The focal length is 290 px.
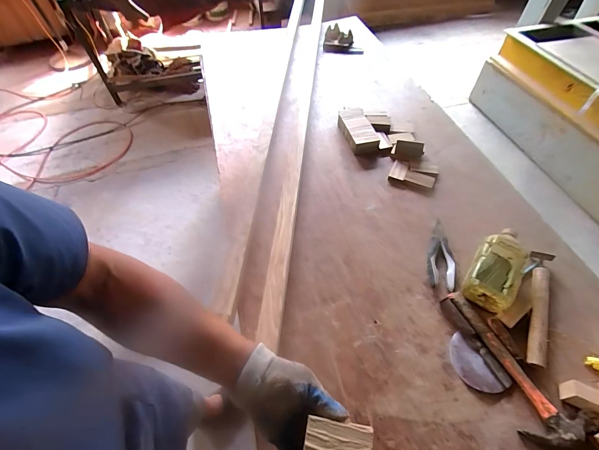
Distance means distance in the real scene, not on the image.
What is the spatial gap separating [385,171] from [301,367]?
0.655 m

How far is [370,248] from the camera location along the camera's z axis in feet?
2.461

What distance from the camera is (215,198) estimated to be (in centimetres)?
184.4

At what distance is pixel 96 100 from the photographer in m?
2.297

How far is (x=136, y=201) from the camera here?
70.17 inches

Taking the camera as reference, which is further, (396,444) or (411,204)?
(411,204)

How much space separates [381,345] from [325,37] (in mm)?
1335

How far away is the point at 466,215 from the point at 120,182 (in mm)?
1929

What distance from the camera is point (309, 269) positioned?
0.712 m

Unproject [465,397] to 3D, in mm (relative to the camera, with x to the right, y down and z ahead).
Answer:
(310, 323, 550)

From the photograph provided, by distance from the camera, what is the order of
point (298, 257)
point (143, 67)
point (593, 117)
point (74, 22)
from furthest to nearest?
point (143, 67), point (74, 22), point (593, 117), point (298, 257)

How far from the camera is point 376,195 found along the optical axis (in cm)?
83.1

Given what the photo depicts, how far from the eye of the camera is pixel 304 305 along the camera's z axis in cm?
66.1

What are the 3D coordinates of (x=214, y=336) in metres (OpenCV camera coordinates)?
(-0.112, 0.146, 0.386)

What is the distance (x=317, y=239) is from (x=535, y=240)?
1.812 ft

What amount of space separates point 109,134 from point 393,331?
7.513 ft

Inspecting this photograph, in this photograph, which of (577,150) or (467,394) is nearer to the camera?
(467,394)

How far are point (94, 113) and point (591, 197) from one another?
3.317m

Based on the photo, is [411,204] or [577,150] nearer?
[411,204]

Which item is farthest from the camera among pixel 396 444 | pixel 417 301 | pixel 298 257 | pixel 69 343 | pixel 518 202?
pixel 518 202

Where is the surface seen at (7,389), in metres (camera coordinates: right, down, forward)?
(-0.200, 0.113, 0.202)

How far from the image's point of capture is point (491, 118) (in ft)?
7.000

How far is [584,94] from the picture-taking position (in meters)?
1.528
